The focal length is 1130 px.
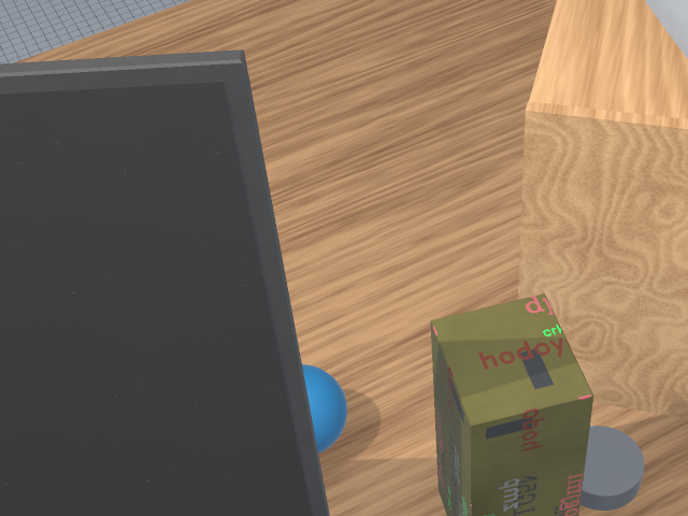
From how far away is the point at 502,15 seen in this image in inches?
47.00

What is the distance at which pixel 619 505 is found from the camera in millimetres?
788

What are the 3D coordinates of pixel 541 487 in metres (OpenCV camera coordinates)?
(0.119, 0.139, 0.684)

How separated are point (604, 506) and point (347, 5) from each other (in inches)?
25.74

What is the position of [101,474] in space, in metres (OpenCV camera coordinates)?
(-0.138, 0.123, 0.645)

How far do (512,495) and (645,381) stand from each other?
186mm

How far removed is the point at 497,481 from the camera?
2.189 ft

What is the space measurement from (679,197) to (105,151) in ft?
1.22

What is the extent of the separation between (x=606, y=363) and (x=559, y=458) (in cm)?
16.8

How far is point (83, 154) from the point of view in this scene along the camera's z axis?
0.47m

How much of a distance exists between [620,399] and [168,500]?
35.7 centimetres

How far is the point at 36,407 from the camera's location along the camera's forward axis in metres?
0.60

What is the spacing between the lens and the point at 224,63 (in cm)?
43.1

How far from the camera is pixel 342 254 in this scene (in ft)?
3.21

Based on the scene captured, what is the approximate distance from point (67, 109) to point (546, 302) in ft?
1.09

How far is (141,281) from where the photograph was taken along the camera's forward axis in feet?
1.71

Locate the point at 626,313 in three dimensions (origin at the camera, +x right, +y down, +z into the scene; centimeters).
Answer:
(19.2, 3.8, 77.1)

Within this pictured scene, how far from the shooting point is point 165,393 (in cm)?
58.7
